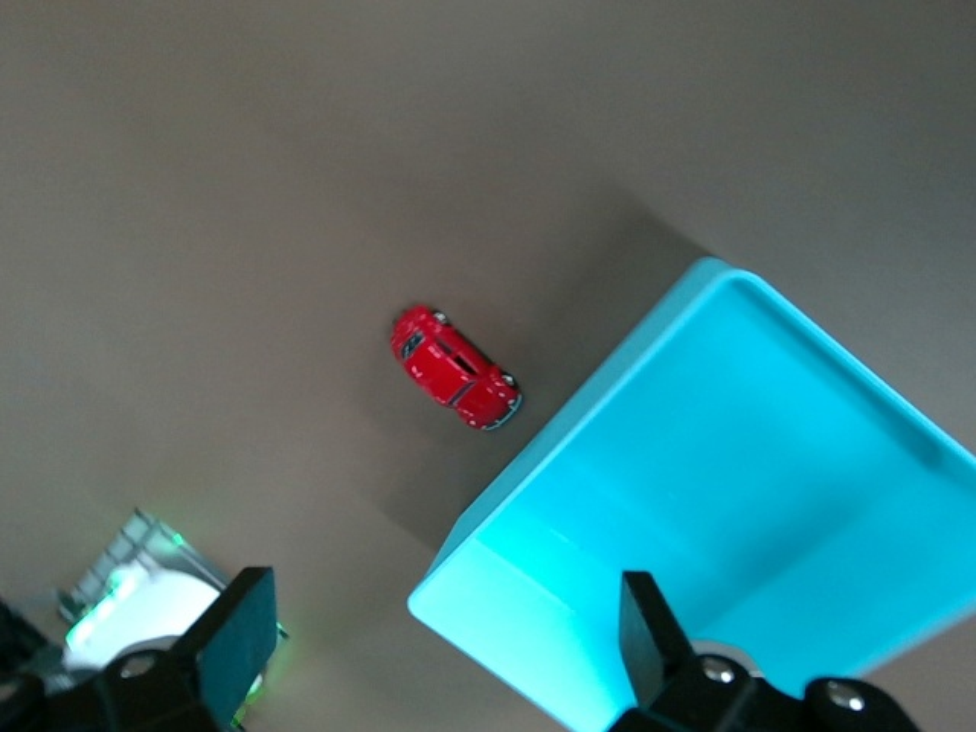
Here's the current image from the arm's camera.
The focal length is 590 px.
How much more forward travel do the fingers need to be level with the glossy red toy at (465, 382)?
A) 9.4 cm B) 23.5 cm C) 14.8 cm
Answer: B
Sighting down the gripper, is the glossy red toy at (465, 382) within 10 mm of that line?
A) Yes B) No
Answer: B
